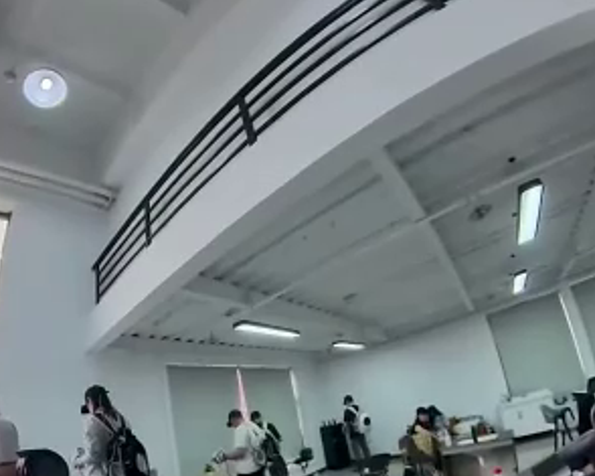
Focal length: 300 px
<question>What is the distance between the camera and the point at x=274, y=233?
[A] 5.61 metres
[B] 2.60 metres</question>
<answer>[B] 2.60 metres</answer>
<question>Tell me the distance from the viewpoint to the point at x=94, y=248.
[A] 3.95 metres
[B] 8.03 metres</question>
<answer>[A] 3.95 metres</answer>
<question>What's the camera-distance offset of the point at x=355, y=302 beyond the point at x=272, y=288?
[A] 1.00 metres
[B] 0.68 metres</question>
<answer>[A] 1.00 metres</answer>
